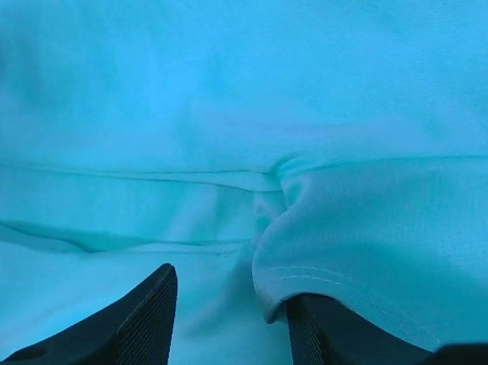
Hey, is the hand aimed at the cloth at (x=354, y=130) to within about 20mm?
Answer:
no
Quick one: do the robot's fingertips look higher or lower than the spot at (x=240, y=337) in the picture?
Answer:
higher
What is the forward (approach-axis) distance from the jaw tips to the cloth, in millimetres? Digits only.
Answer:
46
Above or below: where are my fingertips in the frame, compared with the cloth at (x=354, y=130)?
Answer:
below
